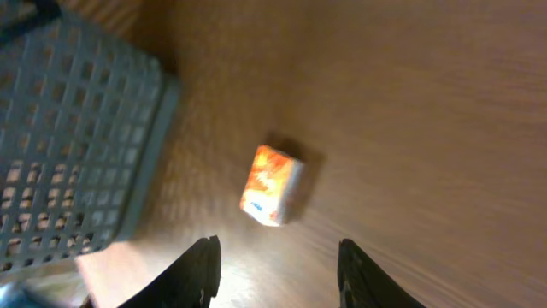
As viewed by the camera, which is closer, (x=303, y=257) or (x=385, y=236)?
(x=385, y=236)

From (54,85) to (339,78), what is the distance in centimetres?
34.0

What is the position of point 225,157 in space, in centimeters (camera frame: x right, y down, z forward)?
(-6.3, 0.6, 38.3)

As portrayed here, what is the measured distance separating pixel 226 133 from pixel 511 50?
30.9 centimetres

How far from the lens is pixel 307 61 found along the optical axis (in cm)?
32.2

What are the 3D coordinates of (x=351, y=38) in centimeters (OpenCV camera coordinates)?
(8.5, -12.1, 29.1)

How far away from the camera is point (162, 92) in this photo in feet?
1.480

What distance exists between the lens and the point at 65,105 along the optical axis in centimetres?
35.2

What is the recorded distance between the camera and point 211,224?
14.92 inches

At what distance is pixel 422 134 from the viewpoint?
235mm

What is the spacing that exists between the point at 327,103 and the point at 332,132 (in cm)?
3.3

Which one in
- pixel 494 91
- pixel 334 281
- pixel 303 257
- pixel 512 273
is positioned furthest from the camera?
pixel 303 257

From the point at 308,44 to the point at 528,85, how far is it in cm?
20.6

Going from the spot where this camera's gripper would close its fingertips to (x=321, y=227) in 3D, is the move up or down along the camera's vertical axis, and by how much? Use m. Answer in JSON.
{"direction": "down", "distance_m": 0.039}

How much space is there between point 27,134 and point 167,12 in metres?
0.358

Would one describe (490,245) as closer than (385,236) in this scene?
Yes

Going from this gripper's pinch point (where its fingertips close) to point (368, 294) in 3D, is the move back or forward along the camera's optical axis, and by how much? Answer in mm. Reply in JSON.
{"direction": "back", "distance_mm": 30}

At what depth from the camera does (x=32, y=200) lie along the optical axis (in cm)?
36.3

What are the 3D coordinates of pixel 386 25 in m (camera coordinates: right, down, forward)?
(0.113, -0.125, 0.270)

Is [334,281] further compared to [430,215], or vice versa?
[334,281]

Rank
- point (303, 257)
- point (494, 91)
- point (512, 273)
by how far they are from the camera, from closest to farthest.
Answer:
point (512, 273) < point (494, 91) < point (303, 257)

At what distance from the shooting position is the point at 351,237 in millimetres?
258

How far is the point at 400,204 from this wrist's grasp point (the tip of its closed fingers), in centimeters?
18.1

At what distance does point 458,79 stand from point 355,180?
0.391 feet

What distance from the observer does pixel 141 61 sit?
418 millimetres

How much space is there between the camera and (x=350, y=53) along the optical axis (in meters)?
0.289

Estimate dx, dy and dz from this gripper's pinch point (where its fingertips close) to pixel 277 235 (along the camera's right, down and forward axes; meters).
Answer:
(0.007, 0.057, 0.214)
